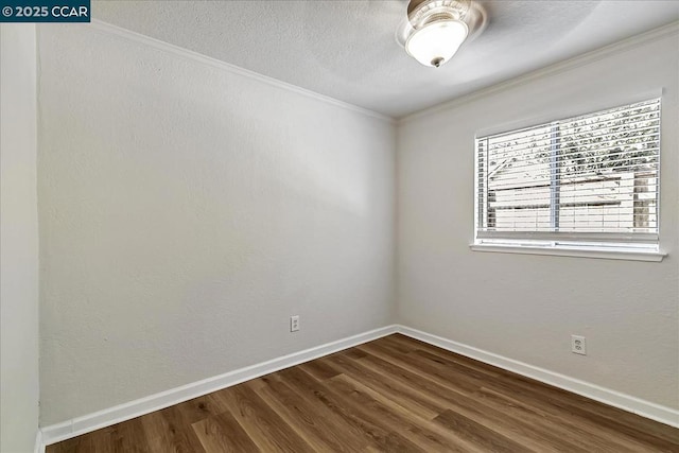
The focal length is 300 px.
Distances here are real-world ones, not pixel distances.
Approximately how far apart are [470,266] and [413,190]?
97 cm

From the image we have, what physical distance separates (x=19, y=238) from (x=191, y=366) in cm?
132

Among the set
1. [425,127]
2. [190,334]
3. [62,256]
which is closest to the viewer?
[62,256]

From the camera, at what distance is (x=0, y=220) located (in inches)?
33.1

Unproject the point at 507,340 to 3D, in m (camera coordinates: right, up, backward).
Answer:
(1.37, -0.93, -2.45)

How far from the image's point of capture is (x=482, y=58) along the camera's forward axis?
209cm

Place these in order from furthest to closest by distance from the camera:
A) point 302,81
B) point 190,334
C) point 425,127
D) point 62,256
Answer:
point 425,127 → point 302,81 → point 190,334 → point 62,256

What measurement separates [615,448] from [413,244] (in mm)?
2001

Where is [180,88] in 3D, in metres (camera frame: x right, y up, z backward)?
(-1.06, 0.92, -2.00)

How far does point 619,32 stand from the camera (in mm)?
1814

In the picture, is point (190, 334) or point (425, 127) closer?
point (190, 334)

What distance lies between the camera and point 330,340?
280 cm

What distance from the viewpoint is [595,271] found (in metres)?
2.03

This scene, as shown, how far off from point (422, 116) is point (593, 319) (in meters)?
2.23

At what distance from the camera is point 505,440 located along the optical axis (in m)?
1.63

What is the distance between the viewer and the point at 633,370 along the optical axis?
6.19ft

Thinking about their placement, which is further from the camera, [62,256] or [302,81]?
[302,81]

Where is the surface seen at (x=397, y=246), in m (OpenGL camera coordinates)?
(0.65, -0.23, -3.36)

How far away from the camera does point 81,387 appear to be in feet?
5.52

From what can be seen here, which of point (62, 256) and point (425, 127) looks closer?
point (62, 256)

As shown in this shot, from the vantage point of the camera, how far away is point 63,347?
1.63 meters

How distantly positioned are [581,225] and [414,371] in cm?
164

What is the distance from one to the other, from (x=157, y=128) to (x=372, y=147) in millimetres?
1957
